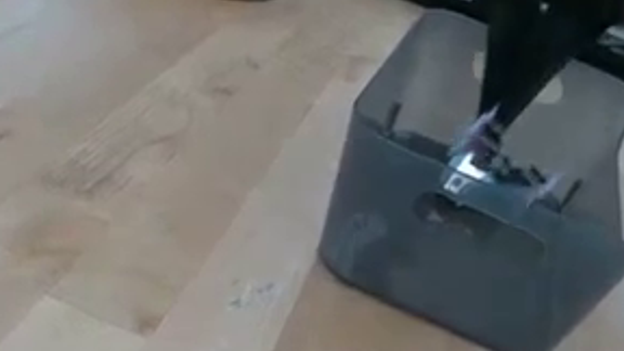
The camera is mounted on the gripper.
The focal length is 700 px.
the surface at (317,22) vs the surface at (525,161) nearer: The surface at (525,161)
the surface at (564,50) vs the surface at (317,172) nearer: The surface at (564,50)
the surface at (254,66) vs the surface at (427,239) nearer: The surface at (427,239)
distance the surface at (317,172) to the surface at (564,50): 0.151 meters
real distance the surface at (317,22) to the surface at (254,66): 0.119 meters
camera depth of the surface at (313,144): 0.438 meters
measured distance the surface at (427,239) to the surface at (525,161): 0.191 meters
